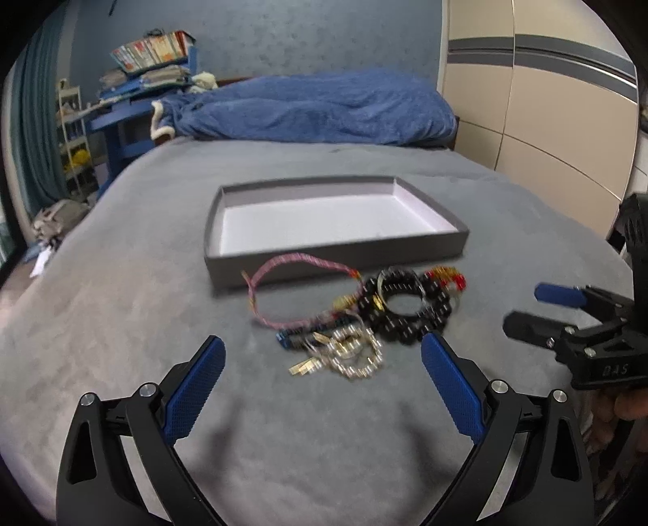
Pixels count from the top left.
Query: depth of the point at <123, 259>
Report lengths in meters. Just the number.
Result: 0.237
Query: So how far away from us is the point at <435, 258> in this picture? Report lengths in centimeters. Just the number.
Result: 27.1
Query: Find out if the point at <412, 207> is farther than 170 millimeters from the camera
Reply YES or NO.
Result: YES.
